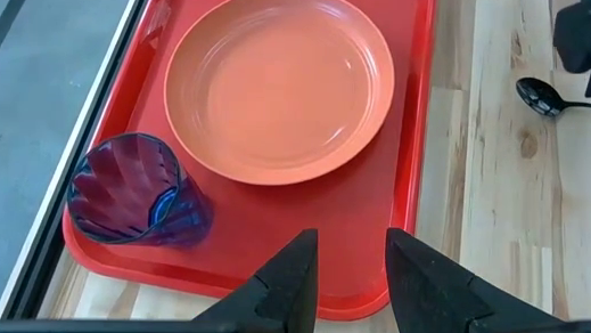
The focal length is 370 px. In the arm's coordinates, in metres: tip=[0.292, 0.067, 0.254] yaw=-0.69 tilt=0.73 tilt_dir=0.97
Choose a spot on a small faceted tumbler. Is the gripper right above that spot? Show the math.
Small faceted tumbler: at (139, 203)
Going straight down, the gripper lands at: (356, 301)
Offset right in the image ≈ -0.212 m
Offset up in the image ≈ 0.093 m
Image right, in the arm's axes = (cos(yaw), sin(yaw)) = (cos(-0.69), sin(-0.69)) = (0.771, -0.637)
Image up, in the arm's axes = (-sin(yaw), cos(yaw)) = (0.637, 0.771)
Move = offset right · image right + offset up · image up = -0.212 · (0.771, -0.637) + 0.093 · (0.637, 0.771) = (-0.104, 0.207) m
Goal = tip + move = (0.292, 0.067) + (-0.104, 0.207) = (0.188, 0.274) m
Distance to move = √((-0.104)² + 0.207²) = 0.232 m
Lined up (within 0.02 m)? 0.232 ≥ 0.02, so no
